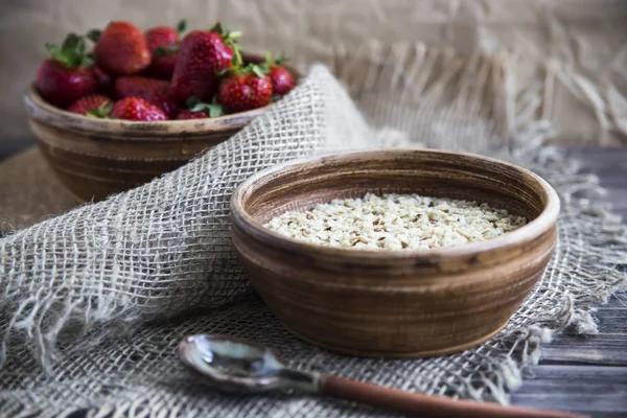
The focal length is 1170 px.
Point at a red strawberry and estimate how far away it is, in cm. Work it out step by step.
Pixel: (203, 63)
Edge pixels: (178, 99), (227, 30)
Apparent size = √((227 - 178)² + (99 - 30)²) = 85 px
True size ≈ 4.8 cm
Distance = focal length · true size / apparent size = 1170 · 4.8 / 85 = 66.1 cm
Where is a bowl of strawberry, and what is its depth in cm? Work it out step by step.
Pixel: (144, 100)
Edge pixels: (31, 130), (288, 65)
Apparent size = √((288 - 31)² + (130 - 65)²) = 265 px
True size ≈ 15.1 cm
Distance = focal length · true size / apparent size = 1170 · 15.1 / 265 = 66.7 cm
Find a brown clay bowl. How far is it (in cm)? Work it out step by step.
Pixel: (394, 279)
Edge pixels: (240, 254), (551, 254)
Apparent size = 551 - 240 = 311 px
True size ≈ 13.8 cm
Distance = focal length · true size / apparent size = 1170 · 13.8 / 311 = 51.9 cm
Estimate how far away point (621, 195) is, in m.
0.743
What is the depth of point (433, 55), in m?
0.867
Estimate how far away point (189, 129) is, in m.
0.635
